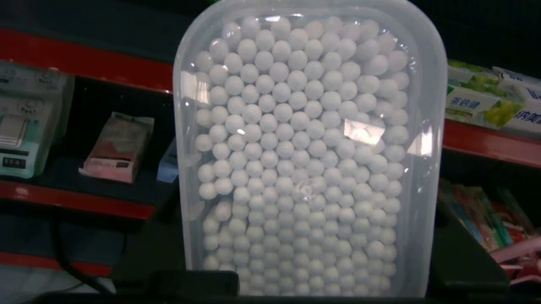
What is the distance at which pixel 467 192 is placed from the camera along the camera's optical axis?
0.85 m

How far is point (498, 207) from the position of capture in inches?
33.45

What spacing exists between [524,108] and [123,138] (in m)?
0.81

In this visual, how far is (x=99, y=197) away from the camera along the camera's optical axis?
649 mm

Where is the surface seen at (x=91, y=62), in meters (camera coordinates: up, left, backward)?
(0.115, 0.222, -0.348)

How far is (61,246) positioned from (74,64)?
78.5cm

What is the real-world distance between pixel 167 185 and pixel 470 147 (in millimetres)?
629

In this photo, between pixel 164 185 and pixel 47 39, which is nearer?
pixel 47 39

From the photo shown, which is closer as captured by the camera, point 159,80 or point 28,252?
point 159,80

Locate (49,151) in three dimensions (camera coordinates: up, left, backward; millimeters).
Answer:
(4, 552, -699)

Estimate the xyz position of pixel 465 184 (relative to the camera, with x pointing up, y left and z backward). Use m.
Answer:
(-0.103, -0.644, -0.901)

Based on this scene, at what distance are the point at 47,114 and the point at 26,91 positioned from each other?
0.279ft

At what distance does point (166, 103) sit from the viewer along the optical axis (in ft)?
2.66

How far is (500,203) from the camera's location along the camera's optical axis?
33.98 inches

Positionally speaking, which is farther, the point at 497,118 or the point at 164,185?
the point at 164,185

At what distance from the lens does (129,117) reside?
786mm

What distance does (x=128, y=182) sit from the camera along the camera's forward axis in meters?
0.67

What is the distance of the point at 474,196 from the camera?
85.2 centimetres

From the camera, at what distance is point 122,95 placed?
0.79 meters

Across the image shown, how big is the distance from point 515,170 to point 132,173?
1.14m

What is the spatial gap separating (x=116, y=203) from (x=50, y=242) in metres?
0.44
